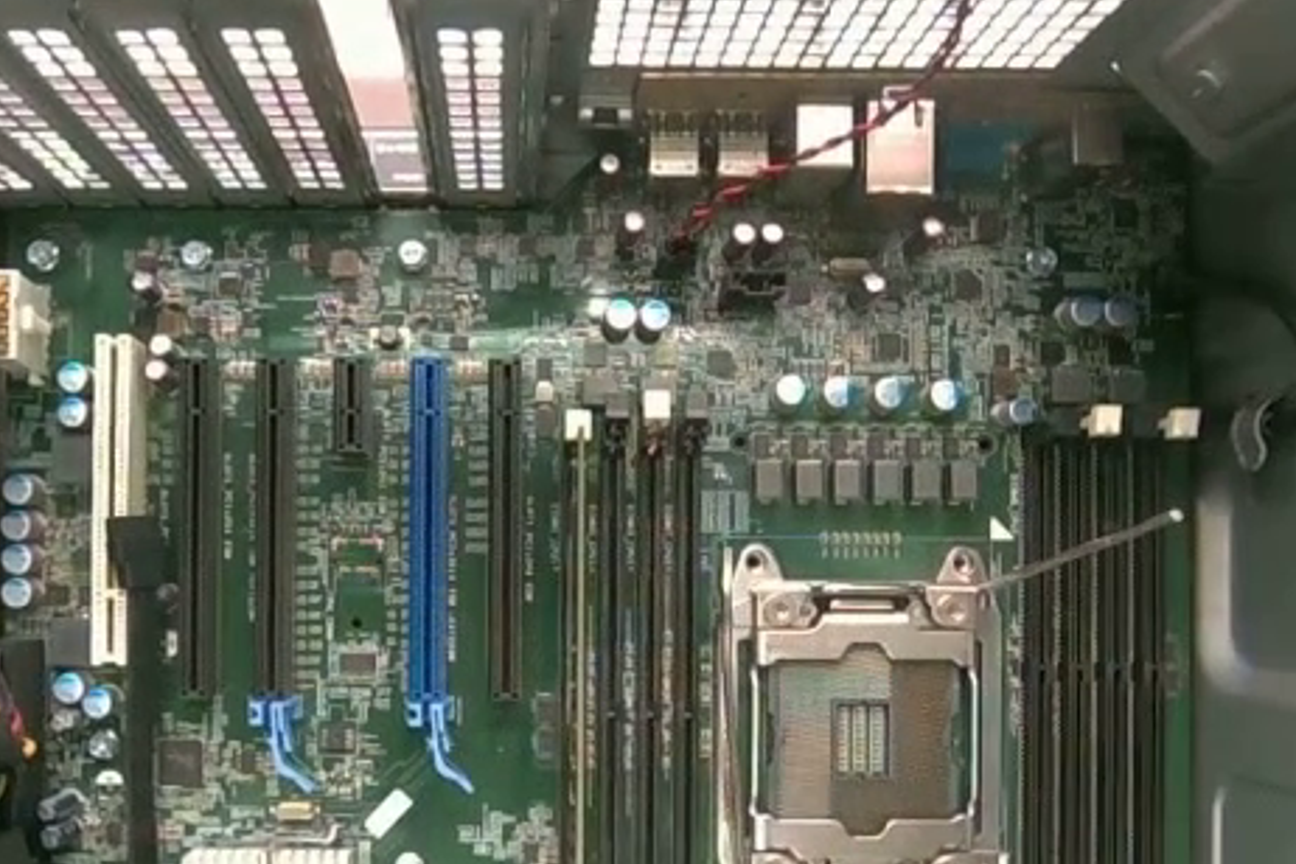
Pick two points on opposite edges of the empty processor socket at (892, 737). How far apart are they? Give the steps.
True size ≈ 7.6 cm
Opposite edges: (719, 737), (997, 737)
Apparent size = 997 - 719 = 278 px
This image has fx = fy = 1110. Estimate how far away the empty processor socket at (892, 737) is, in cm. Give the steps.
Depth = focal length × true size / apparent size = 1110 × 7.6 / 278 = 30.3 cm
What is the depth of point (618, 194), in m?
0.30
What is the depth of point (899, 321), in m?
0.30
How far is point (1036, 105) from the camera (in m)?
0.28
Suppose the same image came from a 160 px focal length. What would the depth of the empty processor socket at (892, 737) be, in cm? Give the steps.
Depth = focal length × true size / apparent size = 160 × 7.6 / 278 = 4.4 cm
